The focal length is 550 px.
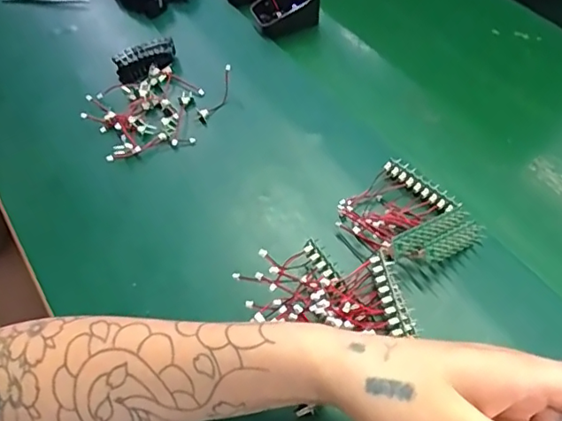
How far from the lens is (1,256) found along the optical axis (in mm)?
593

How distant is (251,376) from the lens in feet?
0.90

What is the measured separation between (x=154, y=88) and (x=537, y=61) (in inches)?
15.07

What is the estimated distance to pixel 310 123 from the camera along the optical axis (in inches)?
19.14

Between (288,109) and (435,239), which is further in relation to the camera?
(288,109)

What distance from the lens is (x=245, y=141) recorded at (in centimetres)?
47.9

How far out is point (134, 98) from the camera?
1.665 feet

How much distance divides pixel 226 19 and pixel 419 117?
0.818ft

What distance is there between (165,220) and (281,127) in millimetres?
130

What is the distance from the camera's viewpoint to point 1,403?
29.4 centimetres

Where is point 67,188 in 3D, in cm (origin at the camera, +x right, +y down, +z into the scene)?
(-18.8, -1.9, 48.0)

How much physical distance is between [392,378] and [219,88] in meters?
0.34

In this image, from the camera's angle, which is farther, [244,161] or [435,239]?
[244,161]

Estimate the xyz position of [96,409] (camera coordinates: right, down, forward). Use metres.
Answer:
(-0.099, 0.106, 0.292)

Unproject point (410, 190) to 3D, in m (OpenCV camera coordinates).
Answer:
(0.100, -0.015, 0.423)

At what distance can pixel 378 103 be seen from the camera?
0.51m

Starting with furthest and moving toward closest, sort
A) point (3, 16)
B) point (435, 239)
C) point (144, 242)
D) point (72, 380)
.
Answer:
1. point (3, 16)
2. point (144, 242)
3. point (435, 239)
4. point (72, 380)

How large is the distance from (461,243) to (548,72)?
0.27m

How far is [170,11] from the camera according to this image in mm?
605

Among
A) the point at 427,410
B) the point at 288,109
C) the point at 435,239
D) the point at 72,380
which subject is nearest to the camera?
the point at 427,410

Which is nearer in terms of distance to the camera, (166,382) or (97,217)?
(166,382)

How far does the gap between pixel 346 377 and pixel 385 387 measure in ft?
0.06

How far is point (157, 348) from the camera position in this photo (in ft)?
0.95
